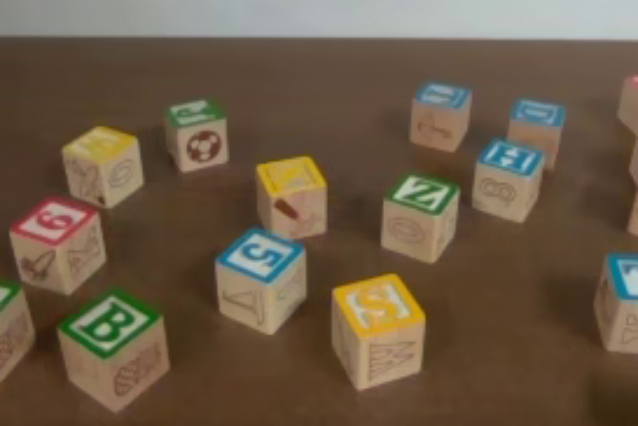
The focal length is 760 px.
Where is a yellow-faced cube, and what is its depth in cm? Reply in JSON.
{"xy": [103, 167], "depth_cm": 41.0}
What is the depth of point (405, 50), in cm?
61.2
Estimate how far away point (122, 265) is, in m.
0.38
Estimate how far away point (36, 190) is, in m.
0.43
